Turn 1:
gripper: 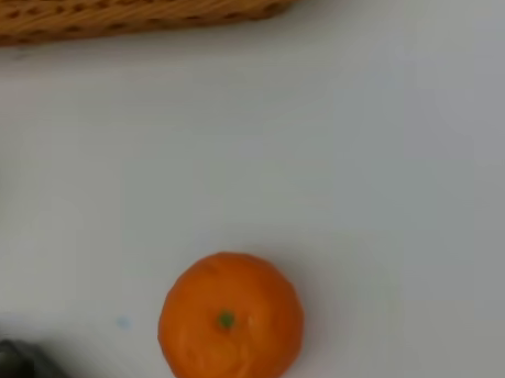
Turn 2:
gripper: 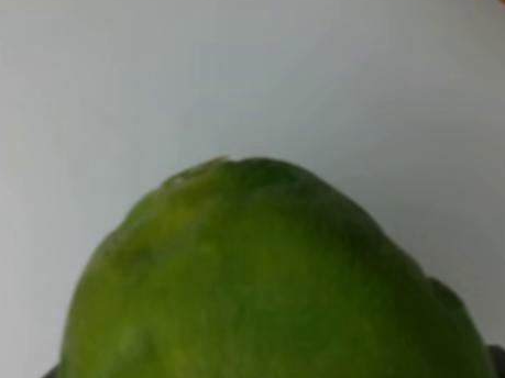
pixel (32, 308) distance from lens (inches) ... 7.2
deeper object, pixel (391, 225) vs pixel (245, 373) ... pixel (391, 225)
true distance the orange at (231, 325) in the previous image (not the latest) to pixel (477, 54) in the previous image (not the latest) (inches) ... 8.8
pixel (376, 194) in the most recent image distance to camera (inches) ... 7.1
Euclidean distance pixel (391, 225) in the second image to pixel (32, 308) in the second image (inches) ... 3.9
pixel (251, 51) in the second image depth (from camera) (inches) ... 7.3
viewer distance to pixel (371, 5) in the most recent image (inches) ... 7.2
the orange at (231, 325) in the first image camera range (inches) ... 12.7
